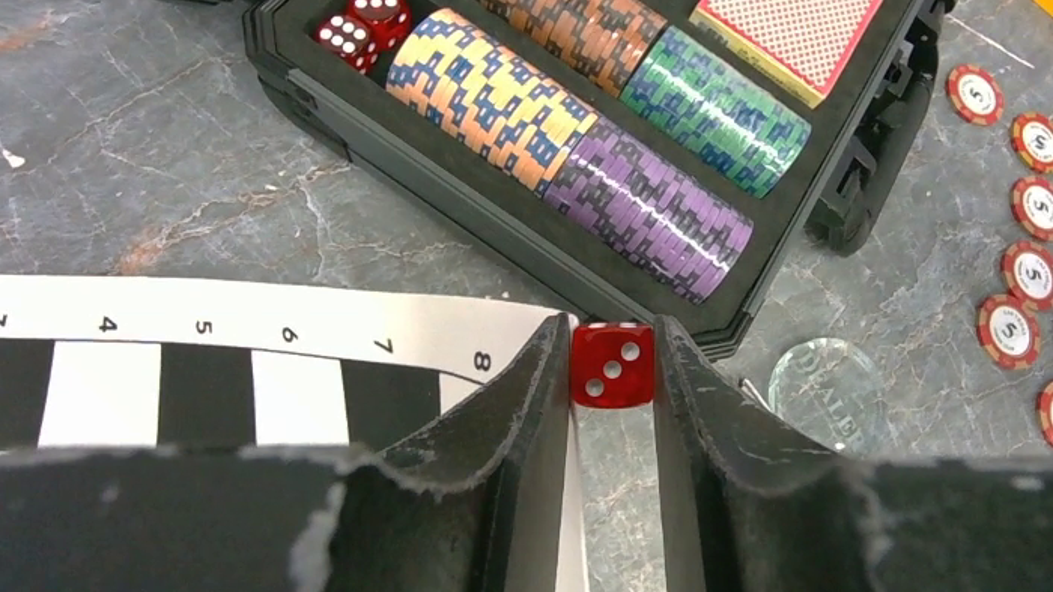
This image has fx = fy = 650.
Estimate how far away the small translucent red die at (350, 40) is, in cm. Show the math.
Real span ≈ 2.2 cm
Edge pixels: (323, 21), (376, 58)
Span in pixels = √((376 - 323)² + (58 - 21)²) = 65 px
Distance = focal length × real span / span in pixels = 650 × 2.2 / 65 = 22.0 cm
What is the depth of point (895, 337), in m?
0.322
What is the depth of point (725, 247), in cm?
22.3
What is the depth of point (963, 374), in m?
0.327
